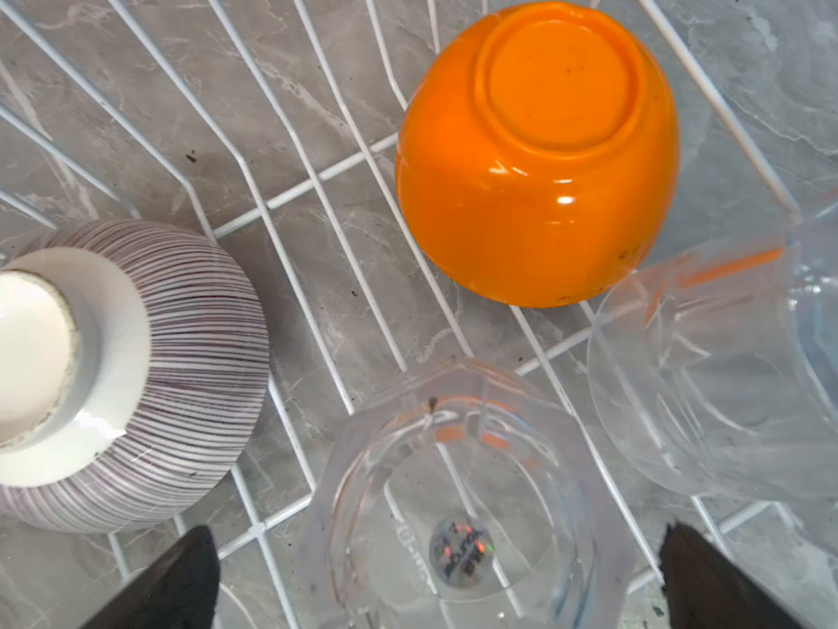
Moving the striped bowl seen at (x=89, y=375) toward the orange bowl seen at (x=539, y=157): is that a move to the left or to the right in this view?
right
Is the 25 cm opening of the gripper too small for the orange bowl seen at (x=539, y=157)? (yes/no)
no
From the orange bowl seen at (x=539, y=157), is the striped bowl seen at (x=89, y=375) down or up in the frame?
down
